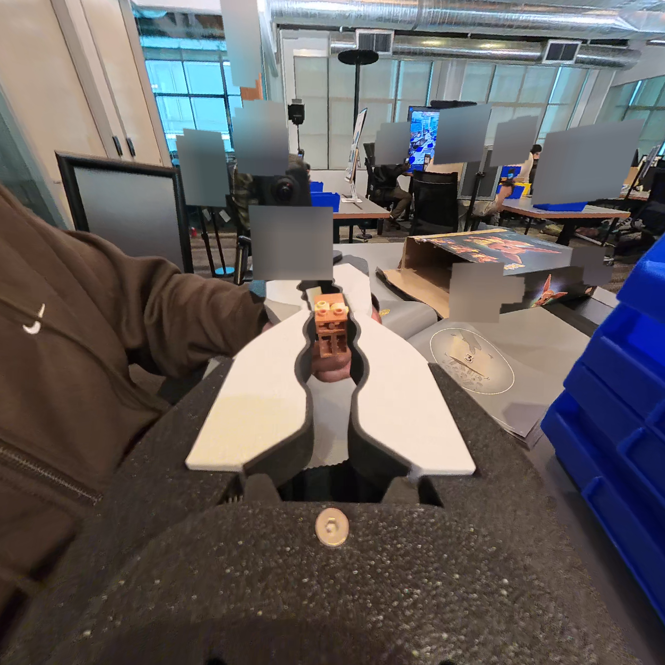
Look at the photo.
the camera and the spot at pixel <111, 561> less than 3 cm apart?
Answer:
no
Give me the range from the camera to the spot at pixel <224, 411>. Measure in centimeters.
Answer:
about 7.6 cm
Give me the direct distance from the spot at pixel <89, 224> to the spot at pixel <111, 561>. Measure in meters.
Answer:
about 0.885 m
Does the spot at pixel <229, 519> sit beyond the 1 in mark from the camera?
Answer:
yes
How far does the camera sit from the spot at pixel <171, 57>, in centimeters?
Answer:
about 454.8 cm
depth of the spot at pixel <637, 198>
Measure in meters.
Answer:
about 3.256 m
